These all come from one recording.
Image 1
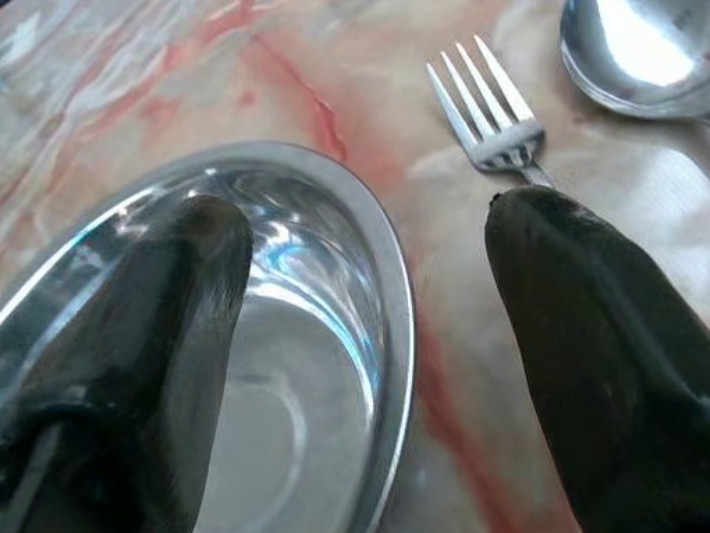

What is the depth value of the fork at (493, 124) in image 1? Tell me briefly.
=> 18.1 centimetres from the camera.
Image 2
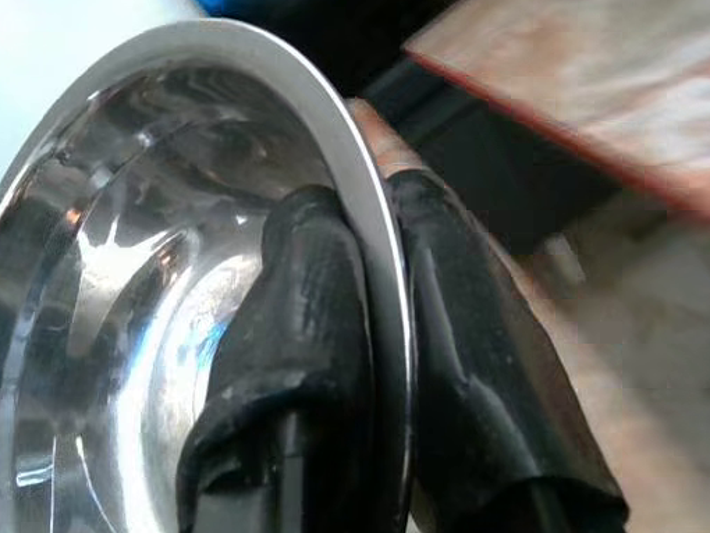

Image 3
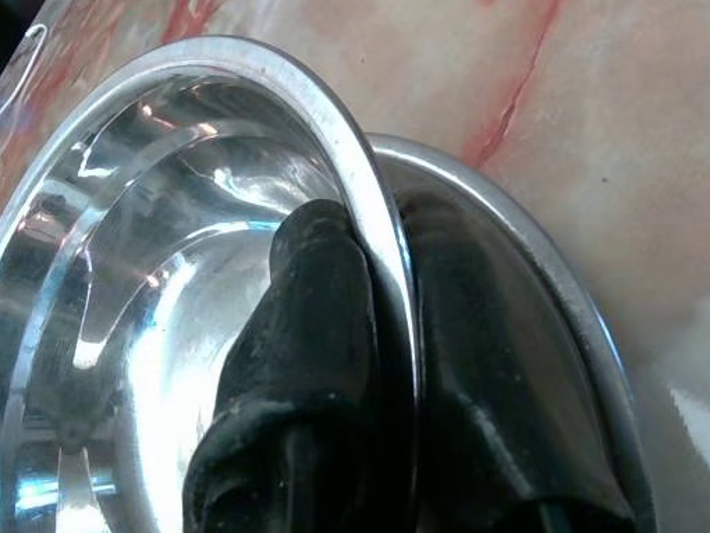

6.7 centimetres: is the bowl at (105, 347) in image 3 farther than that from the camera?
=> yes
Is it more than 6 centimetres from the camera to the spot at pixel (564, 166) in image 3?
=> yes
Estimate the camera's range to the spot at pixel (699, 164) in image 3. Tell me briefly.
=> Close to 11.7 centimetres.
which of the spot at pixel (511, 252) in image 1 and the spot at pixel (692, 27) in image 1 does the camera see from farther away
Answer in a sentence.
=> My answer is the spot at pixel (692, 27) in image 1.
